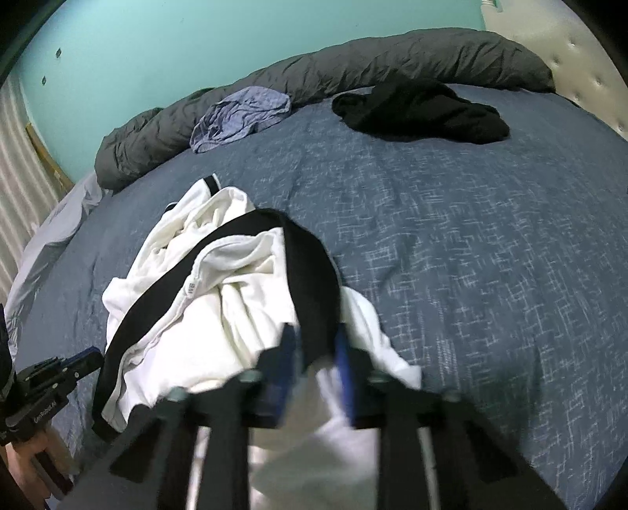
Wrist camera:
From the look of it, pixel [503, 303] is 12.5 centimetres from the camera.
From the look of it, pixel [462, 324] is 13.0 centimetres from the camera.
From the look of it, pixel [199, 357] is 13.4 centimetres from the camera.
